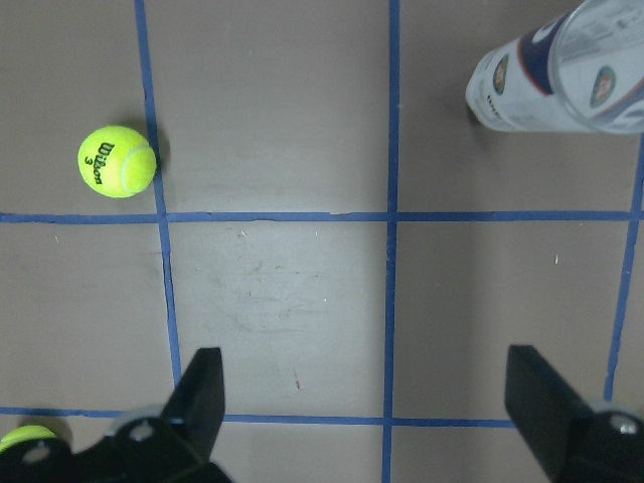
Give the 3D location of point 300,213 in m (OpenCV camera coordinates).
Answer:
(-0.030, -0.026, 0.477)

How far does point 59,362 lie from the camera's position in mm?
534

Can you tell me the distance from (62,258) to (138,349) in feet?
0.42

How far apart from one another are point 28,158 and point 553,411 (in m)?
0.53

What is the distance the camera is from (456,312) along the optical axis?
1.629ft

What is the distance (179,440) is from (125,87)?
438 millimetres

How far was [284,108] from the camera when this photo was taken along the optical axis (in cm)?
45.3

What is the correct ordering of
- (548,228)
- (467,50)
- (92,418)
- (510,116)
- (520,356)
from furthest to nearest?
(92,418) → (548,228) → (467,50) → (510,116) → (520,356)

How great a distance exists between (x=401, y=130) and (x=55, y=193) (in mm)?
358

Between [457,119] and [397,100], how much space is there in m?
0.06

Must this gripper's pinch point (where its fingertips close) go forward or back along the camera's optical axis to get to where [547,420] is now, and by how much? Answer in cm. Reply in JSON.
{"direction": "back", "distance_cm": 4.4}

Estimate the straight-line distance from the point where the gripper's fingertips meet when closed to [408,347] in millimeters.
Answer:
366

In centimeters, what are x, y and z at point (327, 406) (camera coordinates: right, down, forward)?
(-0.3, 18.8, 53.2)

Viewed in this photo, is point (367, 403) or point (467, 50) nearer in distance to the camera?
point (467, 50)

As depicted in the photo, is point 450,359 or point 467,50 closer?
point 467,50

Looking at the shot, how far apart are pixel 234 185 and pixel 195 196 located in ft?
0.14

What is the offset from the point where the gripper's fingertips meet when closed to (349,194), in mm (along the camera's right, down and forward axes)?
(8, -84, 311)

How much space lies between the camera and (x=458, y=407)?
1.720 feet

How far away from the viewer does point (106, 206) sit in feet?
1.59

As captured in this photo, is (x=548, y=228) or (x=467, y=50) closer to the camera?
(x=467, y=50)

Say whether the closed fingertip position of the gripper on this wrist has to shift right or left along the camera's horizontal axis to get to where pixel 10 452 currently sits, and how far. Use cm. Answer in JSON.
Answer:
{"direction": "left", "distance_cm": 7.4}

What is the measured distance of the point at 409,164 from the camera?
46.1cm

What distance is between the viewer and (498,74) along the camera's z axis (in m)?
0.34

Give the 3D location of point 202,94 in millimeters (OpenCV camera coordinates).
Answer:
(-123, -140, 453)

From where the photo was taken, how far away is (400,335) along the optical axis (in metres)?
0.51

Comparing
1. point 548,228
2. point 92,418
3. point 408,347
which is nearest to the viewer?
point 548,228

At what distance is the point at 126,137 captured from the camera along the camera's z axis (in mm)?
423
